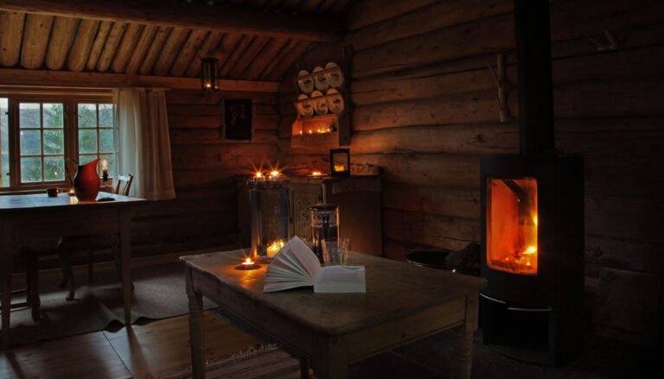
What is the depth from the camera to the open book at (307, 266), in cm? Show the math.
Opposite edges: (267, 266), (365, 268)
Physical size across the line of sight: about 34.9 cm
Size in pixels = sqrt((365 - 267)^2 + (268 - 266)^2) = 98 px
Focal length: about 550 px
Distance = focal length * physical size / size in pixels = 550 * 34.9 / 98 = 195.9 cm
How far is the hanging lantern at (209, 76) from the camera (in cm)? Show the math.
Opposite edges: (209, 57), (210, 90)
Physical size across the line of sight: about 37.6 cm
Size in pixels = sqrt((210 - 209)^2 + (90 - 57)^2) = 33 px
Distance = focal length * physical size / size in pixels = 550 * 37.6 / 33 = 626.7 cm
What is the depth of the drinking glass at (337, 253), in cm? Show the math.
Opposite edges: (322, 250), (349, 250)
Physical size across the line of sight: about 10.8 cm
Size in pixels = 349 - 322 = 27 px
Distance = focal length * physical size / size in pixels = 550 * 10.8 / 27 = 220.0 cm
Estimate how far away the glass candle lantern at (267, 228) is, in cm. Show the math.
Opposite edges: (267, 187), (268, 259)
Physical size across the line of sight: about 32.4 cm
Size in pixels = sqrt((268 - 267)^2 + (259 - 187)^2) = 72 px
Distance = focal length * physical size / size in pixels = 550 * 32.4 / 72 = 247.5 cm
